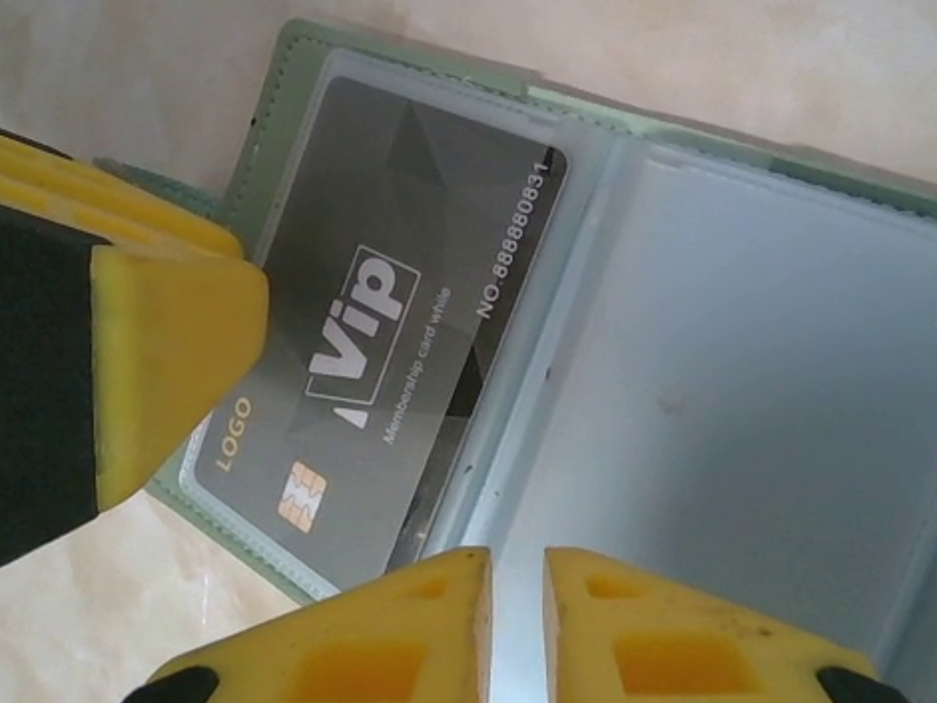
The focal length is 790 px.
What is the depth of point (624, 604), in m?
0.074
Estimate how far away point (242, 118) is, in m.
0.169
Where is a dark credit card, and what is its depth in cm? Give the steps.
Location: (419, 206)
Edges: (293, 554), (451, 114)
Apparent size = √((451 - 293)² + (554 - 114)²) = 468 px
Actual size ≈ 8.5 cm
Distance = focal length × actual size / apparent size = 790 × 8.5 / 468 = 14.3 cm
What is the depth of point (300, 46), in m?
0.158
